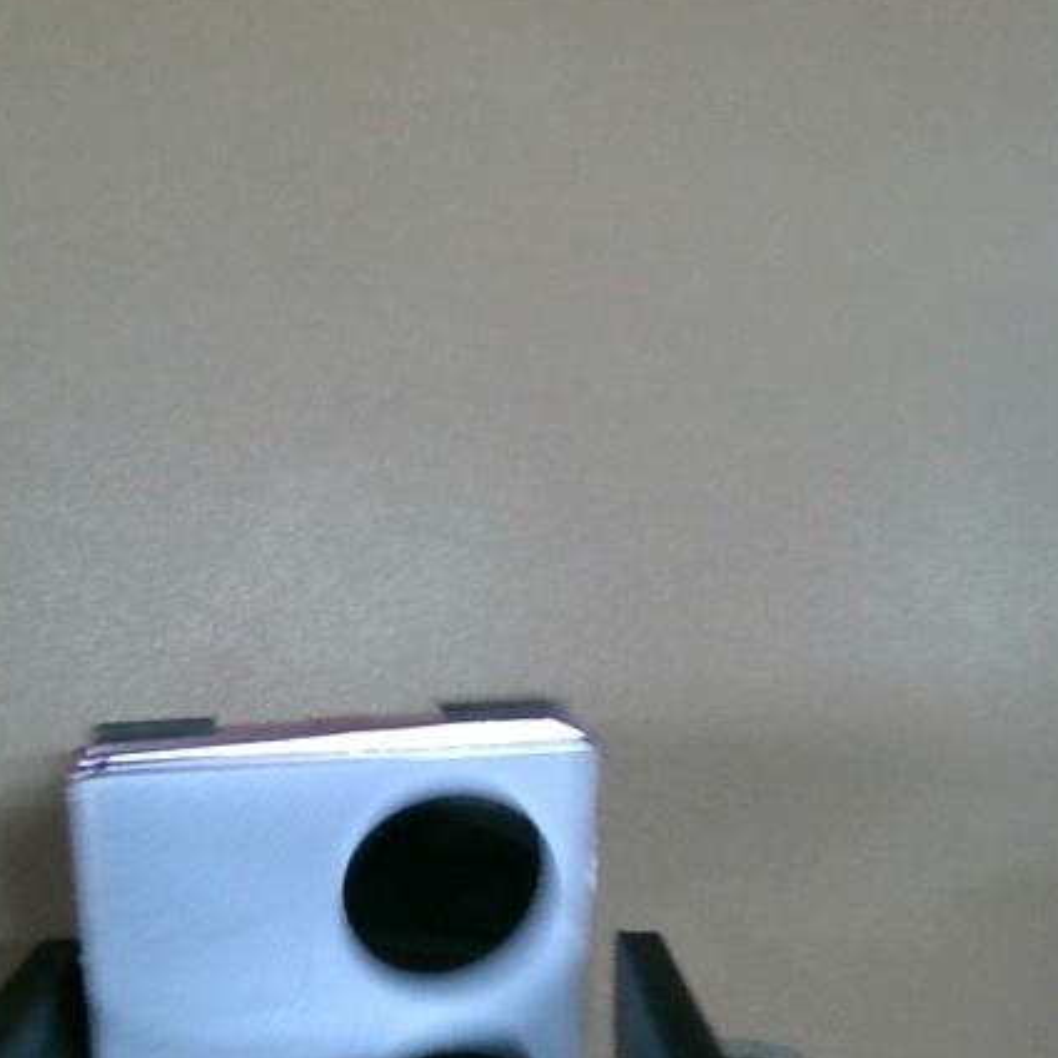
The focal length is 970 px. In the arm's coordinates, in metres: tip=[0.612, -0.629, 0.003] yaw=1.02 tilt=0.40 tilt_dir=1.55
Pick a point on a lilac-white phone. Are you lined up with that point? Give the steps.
Lilac-white phone: pixel (330, 949)
Going straight down, the gripper lands at: (356, 960)
Error right in the image ≈ -0.013 m
Error up in the image ≈ 0.010 m
Image right, in the arm's axes = (cos(yaw), sin(yaw)) = (cos(1.02), sin(1.02)) = (0.523, 0.852)
Image up, in the arm's axes = (-sin(yaw), cos(yaw)) = (-0.852, 0.523)
Move = error right × image right + error up × image up = -0.013 × (0.523, 0.852) + 0.010 × (-0.852, 0.523) = (-0.015, -0.006) m
New position = tip + move = (0.612, -0.629) + (-0.015, -0.006) = (0.597, -0.635) m
Distance to move = √((-0.015)² + (-0.006)²) = 0.016 m
Lined up (within 0.02 m)? 0.016 < 0.02, so yes
